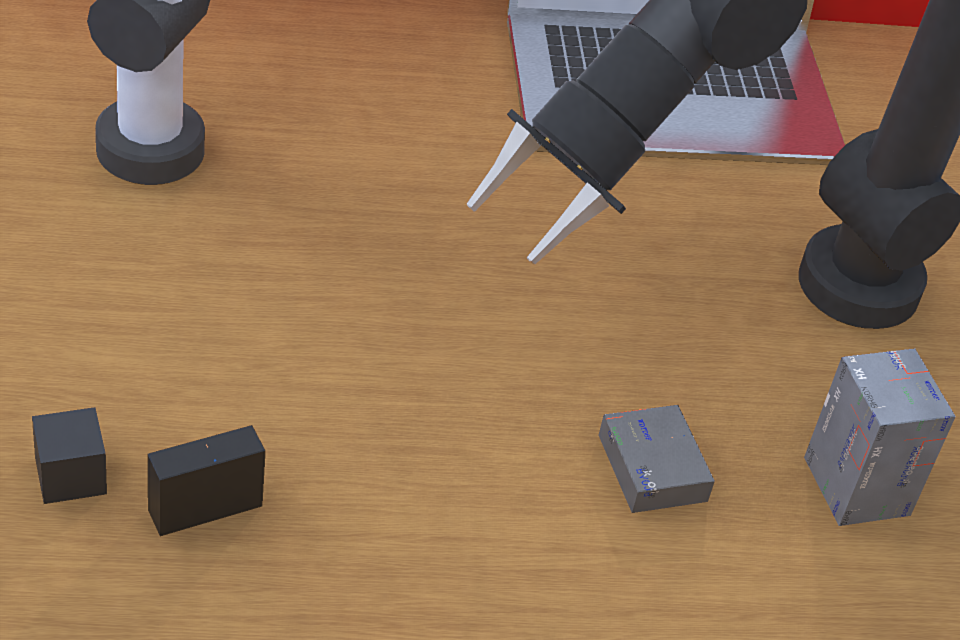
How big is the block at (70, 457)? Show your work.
True size ≈ 6.9 cm
Endpoints: (63, 412), (77, 498)
Size in the image = √((77 - 63)² + (498 - 412)²) = 87 px
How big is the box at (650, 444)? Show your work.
True size ≈ 9.1 cm
Endpoints: (636, 410), (676, 505)
Size in the image = √((676 - 636)² + (505 - 410)²) = 103 px
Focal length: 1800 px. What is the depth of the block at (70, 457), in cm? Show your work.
Distance = focal length × true size / size in the image = 1800 × 6.9 / 87 = 142.8 cm
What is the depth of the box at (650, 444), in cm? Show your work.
Distance = focal length × true size / size in the image = 1800 × 9.1 / 103 = 159.0 cm
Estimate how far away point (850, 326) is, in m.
1.693
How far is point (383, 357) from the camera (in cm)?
158.9
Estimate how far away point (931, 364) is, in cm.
166.9
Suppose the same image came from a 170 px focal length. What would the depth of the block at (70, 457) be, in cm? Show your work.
Distance = focal length × true size / size in the image = 170 × 6.9 / 87 = 13.5 cm
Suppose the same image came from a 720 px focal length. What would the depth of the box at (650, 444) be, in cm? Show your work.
Distance = focal length × true size / size in the image = 720 × 9.1 / 103 = 63.6 cm
